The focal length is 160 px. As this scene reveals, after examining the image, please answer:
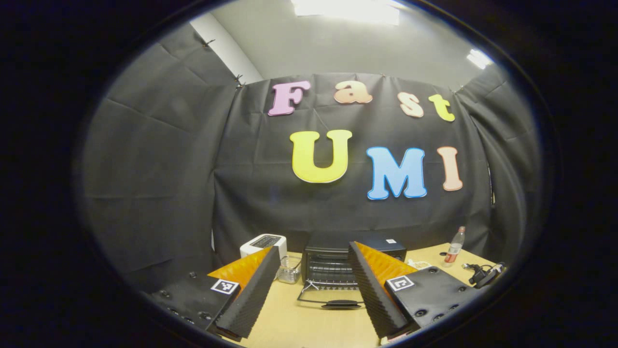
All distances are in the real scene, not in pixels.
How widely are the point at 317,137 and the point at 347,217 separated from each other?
0.50 metres

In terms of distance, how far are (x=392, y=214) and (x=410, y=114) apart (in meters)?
0.70

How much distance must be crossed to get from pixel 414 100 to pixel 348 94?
48.8 cm

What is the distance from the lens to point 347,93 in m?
0.88

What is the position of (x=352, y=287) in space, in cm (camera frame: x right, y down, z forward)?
(15.4, 44.1, 39.5)

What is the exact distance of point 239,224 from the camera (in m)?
0.81

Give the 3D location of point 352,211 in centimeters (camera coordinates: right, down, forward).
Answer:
(21.1, 18.9, 70.7)

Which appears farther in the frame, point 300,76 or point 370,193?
point 300,76

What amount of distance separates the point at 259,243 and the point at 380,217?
56.2 centimetres

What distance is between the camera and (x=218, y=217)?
827 millimetres

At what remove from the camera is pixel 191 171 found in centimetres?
68.8

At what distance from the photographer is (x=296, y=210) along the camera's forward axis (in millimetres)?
756

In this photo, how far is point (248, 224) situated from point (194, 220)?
32.8 cm

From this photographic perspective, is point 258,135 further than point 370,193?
Yes

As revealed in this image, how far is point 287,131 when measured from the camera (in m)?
0.87

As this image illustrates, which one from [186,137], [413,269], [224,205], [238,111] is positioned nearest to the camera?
[413,269]

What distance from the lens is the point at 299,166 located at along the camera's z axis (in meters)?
0.79

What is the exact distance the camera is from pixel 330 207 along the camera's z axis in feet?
2.40

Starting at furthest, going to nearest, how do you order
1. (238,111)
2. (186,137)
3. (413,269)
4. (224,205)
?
(238,111) > (224,205) > (186,137) > (413,269)

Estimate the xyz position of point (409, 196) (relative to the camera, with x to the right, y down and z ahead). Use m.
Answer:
(0.506, 0.114, 0.652)

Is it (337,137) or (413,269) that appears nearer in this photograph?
(413,269)

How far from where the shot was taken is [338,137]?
79.1 centimetres

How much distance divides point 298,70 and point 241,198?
2245 millimetres
